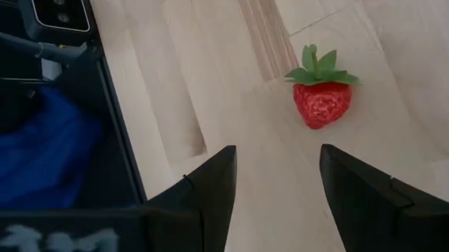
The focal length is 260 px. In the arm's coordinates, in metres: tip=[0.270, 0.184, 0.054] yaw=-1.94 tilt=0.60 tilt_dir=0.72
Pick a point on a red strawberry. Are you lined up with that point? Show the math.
Red strawberry: pixel (323, 100)
Where the gripper would land if lowered vertically: (319, 133)
Error right in the picture ~ 0.009 m
Error up in the picture ~ 0.023 m
Picture right, in the arm's axes = (cos(yaw), sin(yaw)) = (cos(-1.94), sin(-1.94)) = (-0.361, -0.933)
Picture up, in the arm's axes = (-sin(yaw), cos(yaw)) = (0.933, -0.361)
Move = error right * picture right + error up * picture up = 0.009 * (-0.361, -0.933) + 0.023 * (0.933, -0.361) = (0.018, -0.017) m
Goal = tip + move = (0.270, 0.184) + (0.018, -0.017) = (0.288, 0.167) m
Distance to move = sqrt(0.018**2 + (-0.017)**2) = 0.025 m
Lined up (within 0.02 m)? 0.025 >= 0.02, so no
